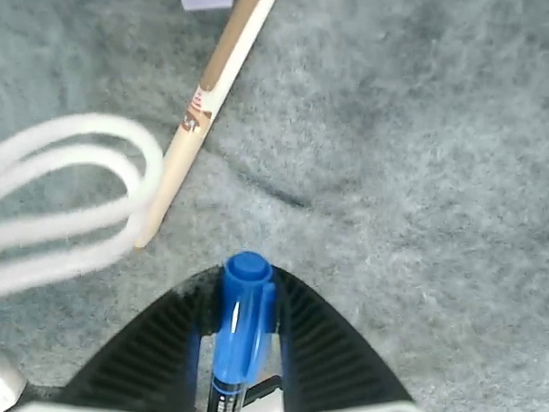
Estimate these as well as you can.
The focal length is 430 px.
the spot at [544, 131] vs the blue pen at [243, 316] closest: the blue pen at [243, 316]
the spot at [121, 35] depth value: 165mm
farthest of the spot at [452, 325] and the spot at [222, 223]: the spot at [452, 325]
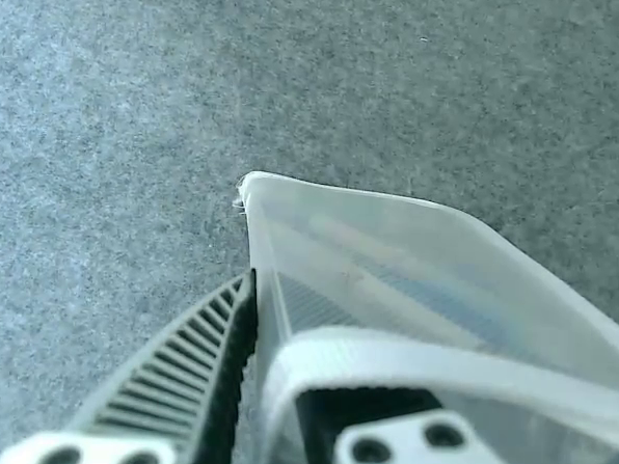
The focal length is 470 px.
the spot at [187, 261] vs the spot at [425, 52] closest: the spot at [187, 261]
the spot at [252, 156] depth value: 312mm
